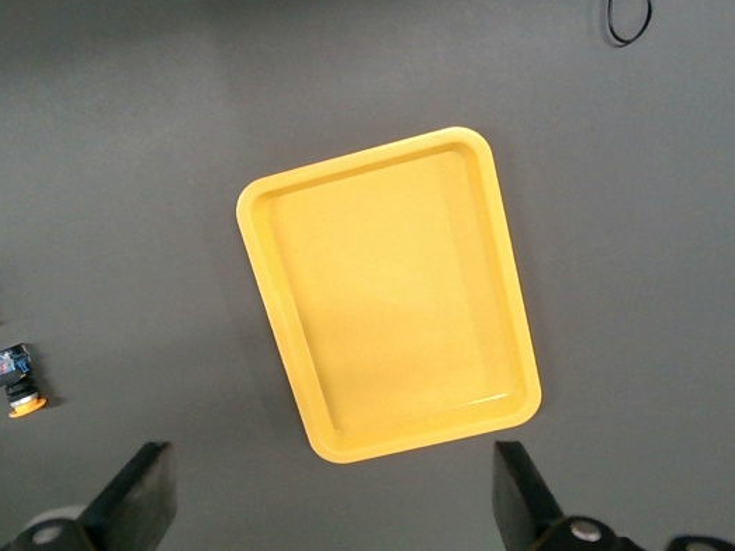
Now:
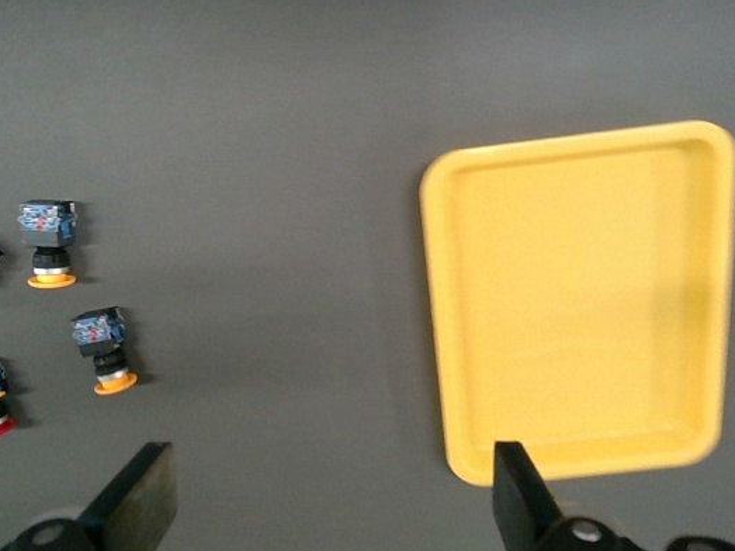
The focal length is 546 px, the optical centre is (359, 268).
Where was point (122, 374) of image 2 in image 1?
[31, 399]
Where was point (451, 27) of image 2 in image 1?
[243, 81]
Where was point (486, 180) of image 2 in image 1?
[296, 200]
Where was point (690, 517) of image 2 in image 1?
[548, 476]
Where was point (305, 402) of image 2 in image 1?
[188, 407]
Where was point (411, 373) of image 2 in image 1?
[270, 371]
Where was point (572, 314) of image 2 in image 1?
[395, 303]
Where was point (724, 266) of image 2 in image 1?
[506, 246]
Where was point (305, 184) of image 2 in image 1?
[153, 223]
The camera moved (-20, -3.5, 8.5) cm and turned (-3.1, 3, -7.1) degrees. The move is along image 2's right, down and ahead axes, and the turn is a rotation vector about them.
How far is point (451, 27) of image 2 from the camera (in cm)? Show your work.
Same point in image 1: (243, 81)
Lens distortion: small
Without the rotation = (243, 81) rotated by (3.1, -3, 7.1) degrees = (237, 30)
Shift in x = 237 - 451 = -214 px
Pixels from centre = 237 - 359 = -122 px
Depth = (focal length * move right - pixels from centre * move ahead) / shift = (546 * (-20) - (-122) * 8.5) / (-214) = (-10920 - (-1037)) / (-214) = -9883 / (-214) = 46.2 cm
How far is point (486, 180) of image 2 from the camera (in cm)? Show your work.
Same point in image 1: (296, 200)
Lens distortion: small
Without the rotation = (296, 200) rotated by (3.1, -3, 7.1) degrees = (277, 160)
Shift in x = 277 - 486 = -209 px
Pixels from centre = 277 - 359 = -82 px
Depth = (focal length * move right - pixels from centre * move ahead) / shift = (546 * (-20) - (-82) * 8.5) / (-209) = (-10920 - (-697)) / (-209) = -10223 / (-209) = 48.9 cm
